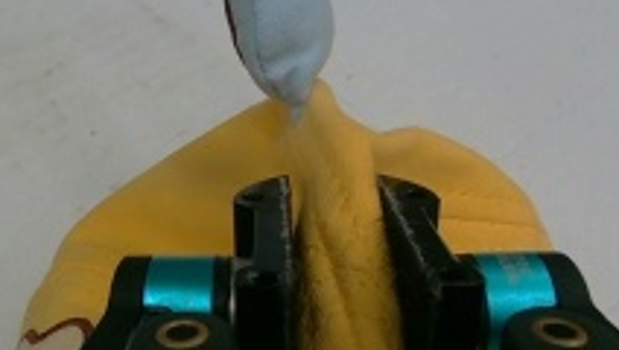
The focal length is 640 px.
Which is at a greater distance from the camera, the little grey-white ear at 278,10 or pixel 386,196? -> little grey-white ear at 278,10
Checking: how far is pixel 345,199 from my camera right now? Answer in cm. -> 10.2
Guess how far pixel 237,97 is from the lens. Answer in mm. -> 286
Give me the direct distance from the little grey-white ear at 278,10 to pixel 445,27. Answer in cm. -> 22.3
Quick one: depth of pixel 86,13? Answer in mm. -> 316
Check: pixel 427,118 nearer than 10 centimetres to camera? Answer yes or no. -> no
